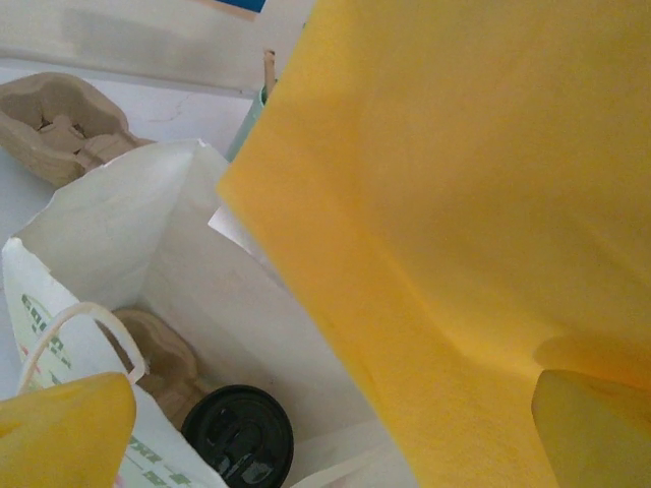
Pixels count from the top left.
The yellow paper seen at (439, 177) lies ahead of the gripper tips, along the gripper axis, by 3.7 centimetres.
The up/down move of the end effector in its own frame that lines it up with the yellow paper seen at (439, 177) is 4.1 centimetres up.
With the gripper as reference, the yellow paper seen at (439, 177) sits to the right.
